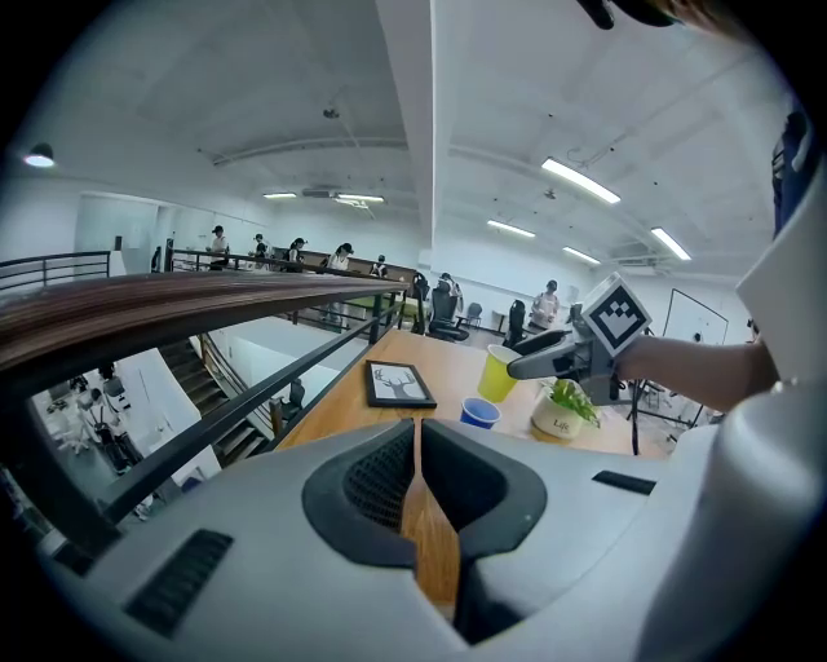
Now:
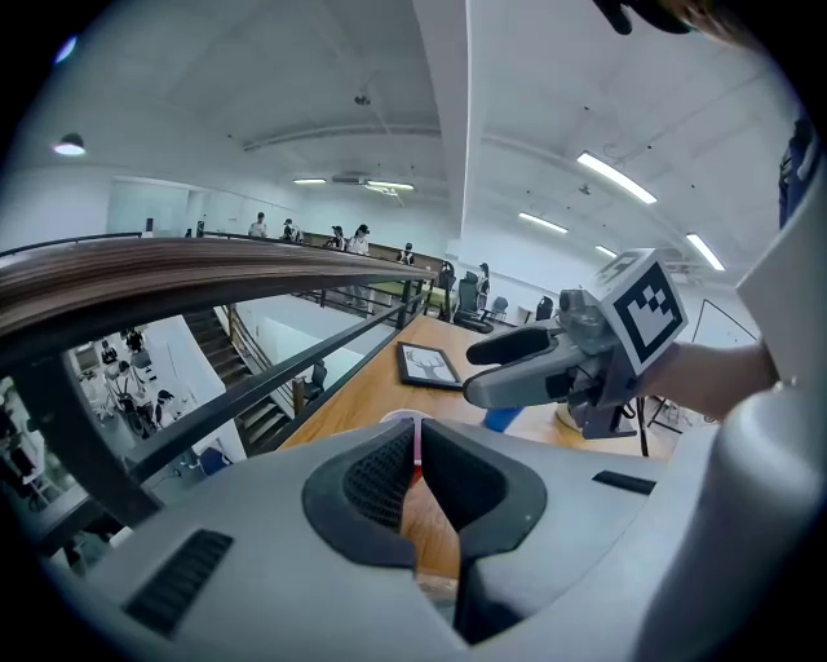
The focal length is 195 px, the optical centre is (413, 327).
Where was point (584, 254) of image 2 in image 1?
[553, 256]
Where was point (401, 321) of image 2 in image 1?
[374, 335]
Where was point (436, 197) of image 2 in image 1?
[405, 208]
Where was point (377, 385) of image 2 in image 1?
[346, 410]
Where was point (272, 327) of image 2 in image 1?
[245, 348]
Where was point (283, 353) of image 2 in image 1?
[258, 374]
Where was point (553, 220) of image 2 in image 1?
[521, 225]
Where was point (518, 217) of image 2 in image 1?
[487, 225]
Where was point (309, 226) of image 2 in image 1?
[280, 241]
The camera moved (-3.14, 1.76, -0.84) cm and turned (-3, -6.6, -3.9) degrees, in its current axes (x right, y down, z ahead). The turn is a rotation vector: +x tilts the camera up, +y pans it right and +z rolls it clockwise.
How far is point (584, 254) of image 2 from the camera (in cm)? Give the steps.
In image 1: (553, 256)
Lens distortion: too large to triangulate
Estimated depth ~ 451.2 cm
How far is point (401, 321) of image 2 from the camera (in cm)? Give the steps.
In image 1: (374, 335)
Lens distortion: small
With the camera's turn undone = (374, 335) rotated by (3, 6.6, 3.9) degrees = (397, 323)
Disparity in x = 397 - 401 = -4 px, too small to triangulate
Estimated depth ~ 127.5 cm
